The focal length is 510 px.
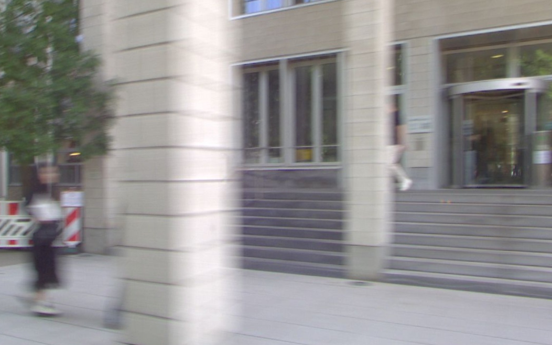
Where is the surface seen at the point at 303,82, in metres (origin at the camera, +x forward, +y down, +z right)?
(20.10, -3.32, 0.99)

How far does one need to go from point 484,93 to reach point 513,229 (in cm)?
580

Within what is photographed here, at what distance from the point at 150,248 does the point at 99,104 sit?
23.3ft

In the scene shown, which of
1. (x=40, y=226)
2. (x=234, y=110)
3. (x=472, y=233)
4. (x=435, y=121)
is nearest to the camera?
(x=234, y=110)

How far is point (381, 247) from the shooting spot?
7.99 metres

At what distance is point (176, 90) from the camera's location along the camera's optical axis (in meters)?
3.02

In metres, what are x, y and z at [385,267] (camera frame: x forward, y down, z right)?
(8.16, 1.39, 1.63)

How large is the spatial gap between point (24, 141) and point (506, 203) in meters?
8.48

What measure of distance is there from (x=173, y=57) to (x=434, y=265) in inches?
240

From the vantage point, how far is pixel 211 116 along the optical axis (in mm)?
3301

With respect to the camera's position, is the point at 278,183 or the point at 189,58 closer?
the point at 189,58

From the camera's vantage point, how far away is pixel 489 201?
31.4ft

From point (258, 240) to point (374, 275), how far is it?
2293 millimetres

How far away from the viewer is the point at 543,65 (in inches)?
692

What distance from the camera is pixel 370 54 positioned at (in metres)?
8.07

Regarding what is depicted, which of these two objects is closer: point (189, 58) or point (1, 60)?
point (189, 58)

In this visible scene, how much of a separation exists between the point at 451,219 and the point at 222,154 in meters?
6.63

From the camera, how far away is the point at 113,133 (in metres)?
10.3

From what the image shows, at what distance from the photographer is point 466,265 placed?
796 centimetres

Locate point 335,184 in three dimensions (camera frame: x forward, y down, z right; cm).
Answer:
(1386, 31, 149)

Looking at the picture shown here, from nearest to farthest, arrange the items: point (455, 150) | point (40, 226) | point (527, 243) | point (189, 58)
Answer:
point (189, 58), point (40, 226), point (527, 243), point (455, 150)

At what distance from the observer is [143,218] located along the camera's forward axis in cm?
313
